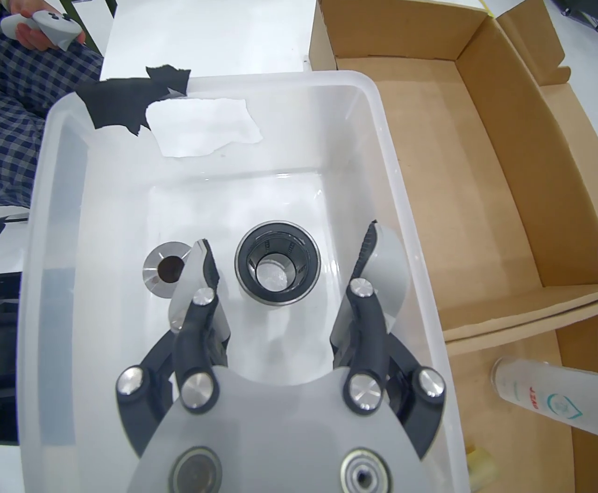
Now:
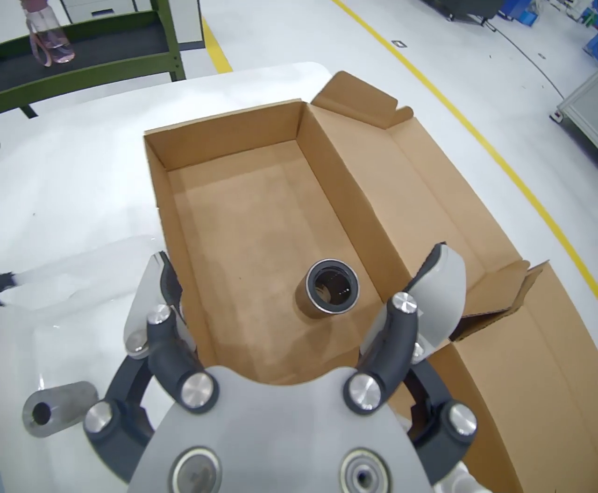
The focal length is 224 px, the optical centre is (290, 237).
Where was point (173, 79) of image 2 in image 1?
out of view
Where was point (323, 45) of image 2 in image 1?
hidden
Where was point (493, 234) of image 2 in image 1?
out of view
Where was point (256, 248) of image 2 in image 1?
[408, 162]
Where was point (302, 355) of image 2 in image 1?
[448, 288]
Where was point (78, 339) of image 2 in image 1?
[205, 208]
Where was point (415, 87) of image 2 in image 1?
hidden
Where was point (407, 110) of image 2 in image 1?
[565, 72]
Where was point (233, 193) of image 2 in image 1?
[385, 98]
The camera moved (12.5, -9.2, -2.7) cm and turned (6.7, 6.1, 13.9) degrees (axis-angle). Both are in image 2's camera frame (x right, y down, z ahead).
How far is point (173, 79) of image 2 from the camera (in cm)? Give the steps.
Match in image 1: out of view, so can't triangulate
Depth by eye ≈ 74.0 cm
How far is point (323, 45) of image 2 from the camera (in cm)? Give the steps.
Match in image 1: hidden, so can't triangulate
Depth by eye ≈ 162.7 cm
